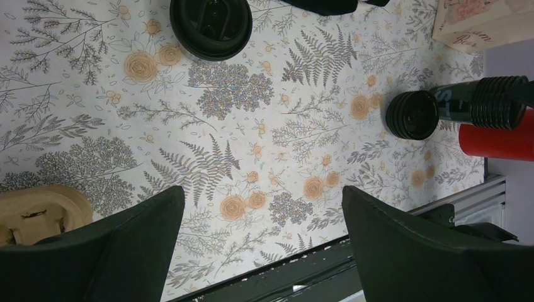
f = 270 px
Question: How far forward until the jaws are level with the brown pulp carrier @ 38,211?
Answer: approx. 5.8 cm

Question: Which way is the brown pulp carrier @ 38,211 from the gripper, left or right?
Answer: left

